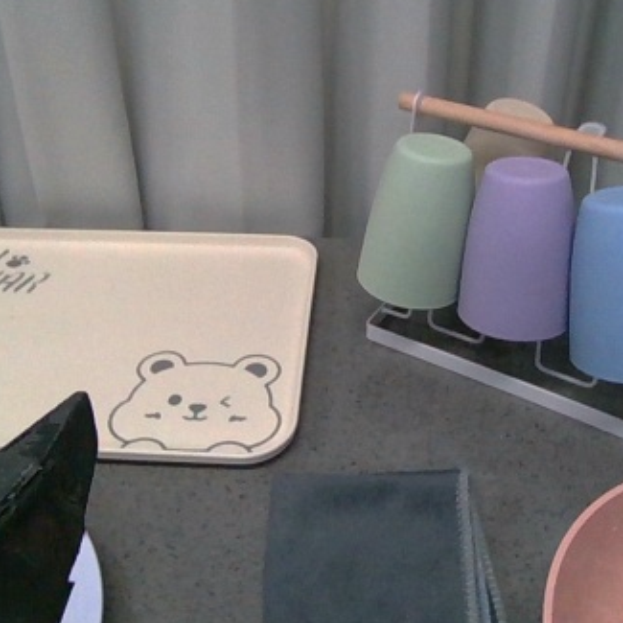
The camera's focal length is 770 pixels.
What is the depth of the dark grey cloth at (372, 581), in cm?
41.2
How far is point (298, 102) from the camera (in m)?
0.682
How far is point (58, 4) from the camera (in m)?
0.628
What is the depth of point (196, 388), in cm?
54.9
